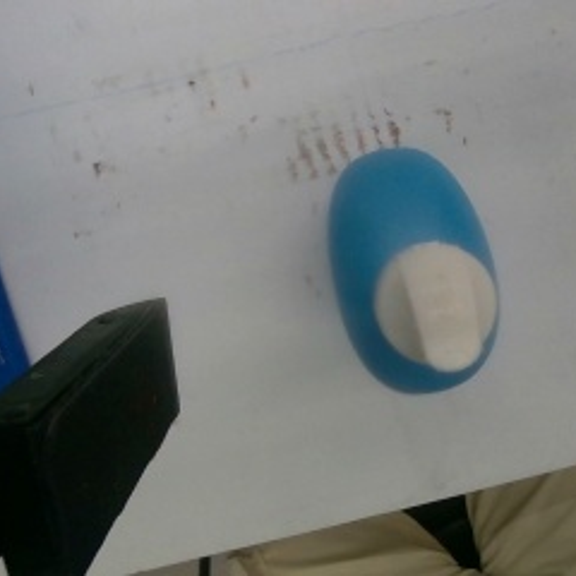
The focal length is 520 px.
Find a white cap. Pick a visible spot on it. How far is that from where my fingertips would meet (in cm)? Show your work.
Where the fingertips would meet: pixel (397, 319), depth ≈ 11.2 cm
White cap: pixel (414, 272), depth ≈ 13.7 cm
Ahead = object depth − fingertip depth = 13.7 − 11.2 = 2.5 cm
Right of the fingertips ≈ 0.7 cm
Down from the fingertips ≈ -1.1 cm
Distance = √(ahead² + right² + down²) = √(2.5² + 0.7² + (-1.1)²) = 2.8 cm
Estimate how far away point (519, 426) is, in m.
0.344
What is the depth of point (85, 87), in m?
0.308
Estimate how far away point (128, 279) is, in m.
0.320
